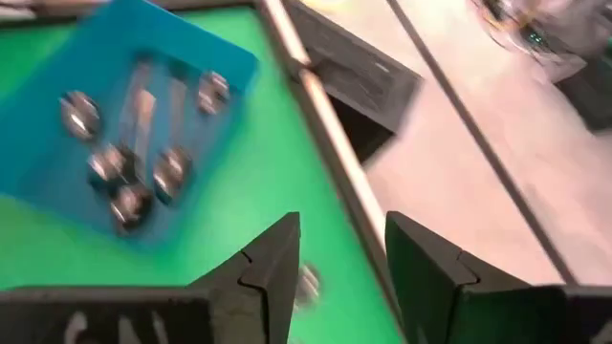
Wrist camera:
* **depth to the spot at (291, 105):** 0.45 metres
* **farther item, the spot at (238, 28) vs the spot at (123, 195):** The spot at (238, 28)
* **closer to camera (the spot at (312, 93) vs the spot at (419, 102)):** The spot at (312, 93)
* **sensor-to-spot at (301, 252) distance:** 0.38 metres
